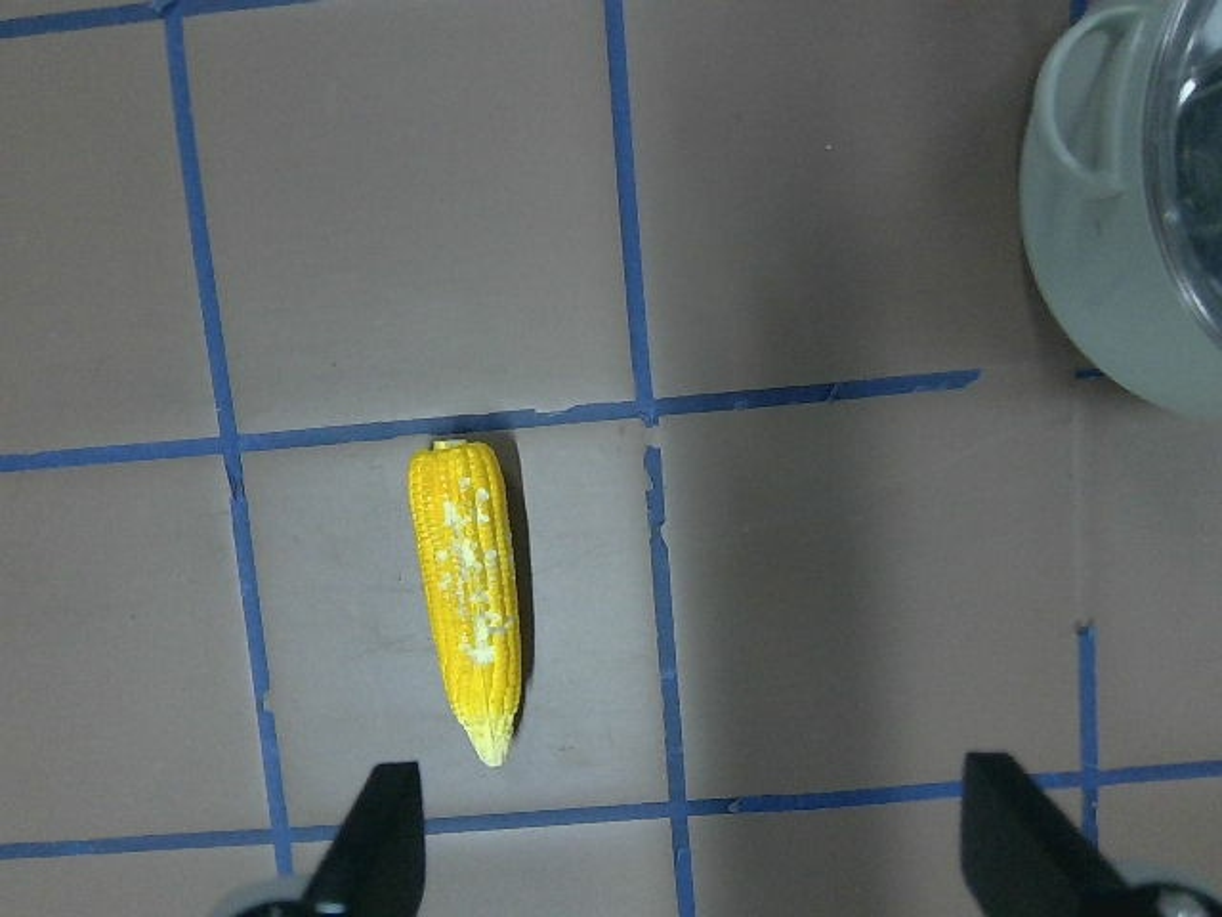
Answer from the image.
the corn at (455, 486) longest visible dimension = 0.186 m
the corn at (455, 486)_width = 0.046 m
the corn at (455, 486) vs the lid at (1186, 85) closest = the lid
